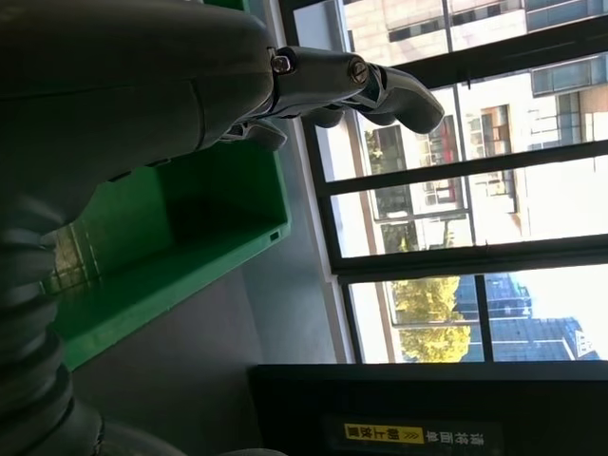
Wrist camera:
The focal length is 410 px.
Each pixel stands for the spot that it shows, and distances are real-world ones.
Measured point to point, point x=522, y=103 and point x=605, y=103 are 1.6 ft apart.
Comparing point x=428, y=413 with point x=522, y=103, the object at greater depth is point x=522, y=103.
The camera sees point x=434, y=64 at a depth of 9.0 ft.
